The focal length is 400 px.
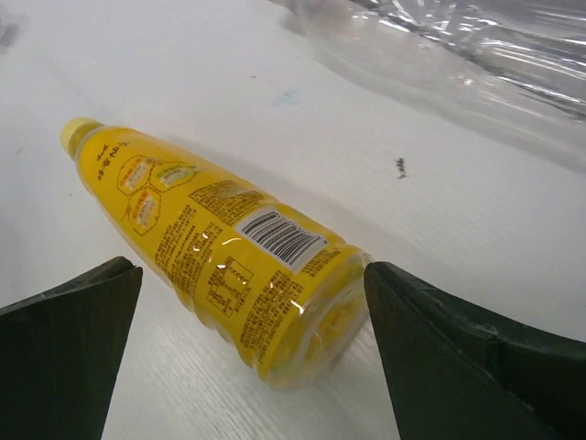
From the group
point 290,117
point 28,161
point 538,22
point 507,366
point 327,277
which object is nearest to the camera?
point 507,366

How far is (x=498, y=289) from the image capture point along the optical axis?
0.19m

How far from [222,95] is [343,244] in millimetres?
157

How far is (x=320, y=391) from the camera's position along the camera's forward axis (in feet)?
0.65

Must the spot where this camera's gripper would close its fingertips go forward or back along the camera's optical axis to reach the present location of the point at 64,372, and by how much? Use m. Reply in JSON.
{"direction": "back", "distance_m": 0.059}

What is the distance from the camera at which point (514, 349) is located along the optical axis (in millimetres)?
69

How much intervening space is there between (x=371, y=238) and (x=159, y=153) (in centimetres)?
11.7

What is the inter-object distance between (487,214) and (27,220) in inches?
11.83

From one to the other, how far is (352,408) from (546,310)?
3.85 inches

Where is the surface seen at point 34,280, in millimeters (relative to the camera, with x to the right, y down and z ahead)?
(-180, 42, 258)

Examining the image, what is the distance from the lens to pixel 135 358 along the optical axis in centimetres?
22.5

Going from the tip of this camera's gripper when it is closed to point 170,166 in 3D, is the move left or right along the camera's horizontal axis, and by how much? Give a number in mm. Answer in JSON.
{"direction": "left", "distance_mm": 42}

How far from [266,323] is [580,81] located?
185mm

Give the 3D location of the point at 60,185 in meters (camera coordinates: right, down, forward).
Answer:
(-0.171, -0.025, 0.276)

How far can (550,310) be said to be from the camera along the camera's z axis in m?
0.18

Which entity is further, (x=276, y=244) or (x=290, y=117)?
(x=290, y=117)

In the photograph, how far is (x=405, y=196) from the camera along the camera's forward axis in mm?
214

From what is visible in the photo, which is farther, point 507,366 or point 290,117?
point 290,117

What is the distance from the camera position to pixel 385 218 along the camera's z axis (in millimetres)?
213

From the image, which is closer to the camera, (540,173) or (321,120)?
(540,173)

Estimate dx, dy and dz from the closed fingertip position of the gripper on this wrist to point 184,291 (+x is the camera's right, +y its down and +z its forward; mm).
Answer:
(-28, 12, 11)

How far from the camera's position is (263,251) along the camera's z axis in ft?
0.48

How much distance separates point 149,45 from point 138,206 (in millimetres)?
177

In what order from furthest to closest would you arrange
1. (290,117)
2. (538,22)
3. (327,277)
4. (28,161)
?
1. (28,161)
2. (290,117)
3. (538,22)
4. (327,277)

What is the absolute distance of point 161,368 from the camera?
0.719 feet

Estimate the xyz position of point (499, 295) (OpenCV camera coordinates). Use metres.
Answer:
(0.095, 0.035, 0.191)

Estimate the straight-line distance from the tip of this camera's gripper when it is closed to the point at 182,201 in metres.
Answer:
0.04
